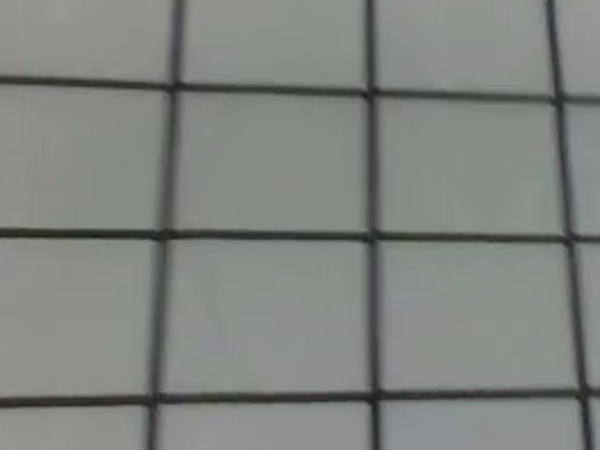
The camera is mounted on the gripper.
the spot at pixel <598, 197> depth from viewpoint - 0.376 meters
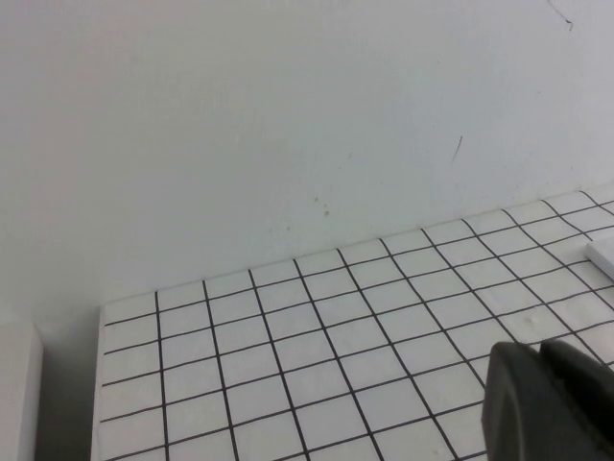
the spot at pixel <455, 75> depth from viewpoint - 0.577 meters
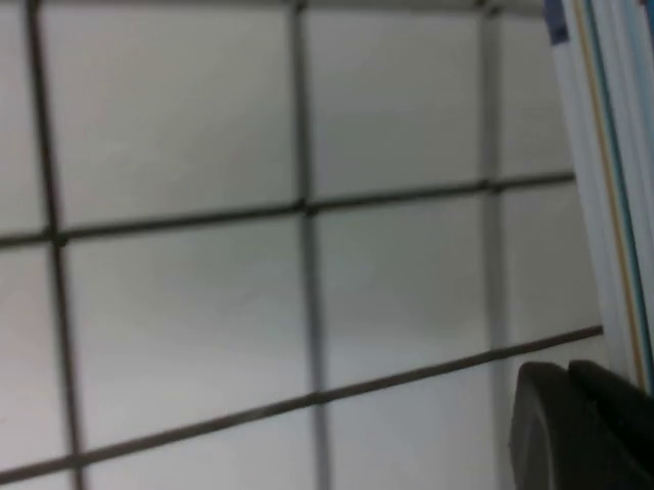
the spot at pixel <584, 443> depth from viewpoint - 0.082 meters
